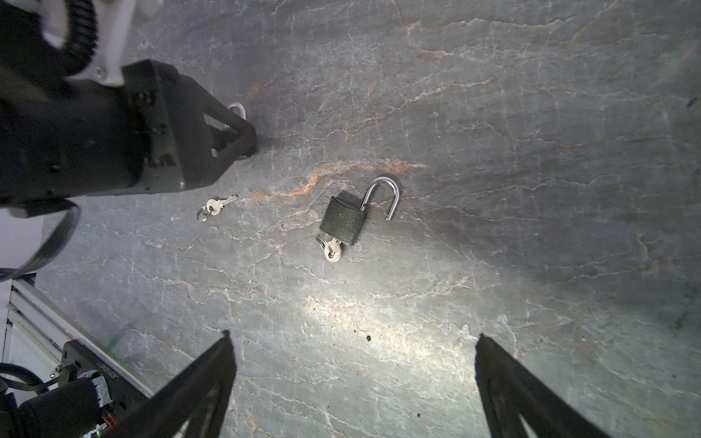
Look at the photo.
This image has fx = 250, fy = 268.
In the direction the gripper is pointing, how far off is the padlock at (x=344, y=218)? 11.2 centimetres.
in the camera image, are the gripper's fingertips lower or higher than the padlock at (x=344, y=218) Lower.
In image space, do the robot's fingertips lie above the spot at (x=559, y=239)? No.
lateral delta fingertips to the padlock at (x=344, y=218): Left 0.6 centimetres.
